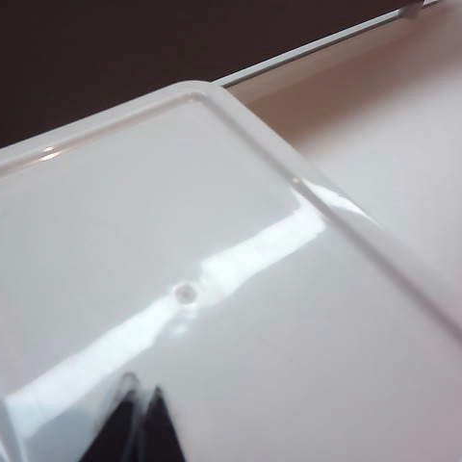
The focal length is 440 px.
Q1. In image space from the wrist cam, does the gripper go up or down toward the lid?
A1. Up.

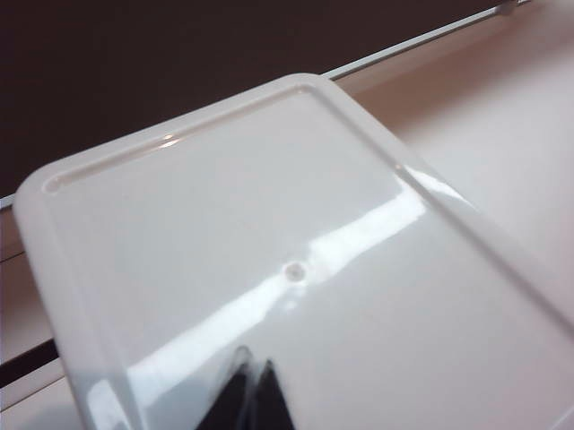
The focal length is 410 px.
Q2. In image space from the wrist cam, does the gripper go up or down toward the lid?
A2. Up.

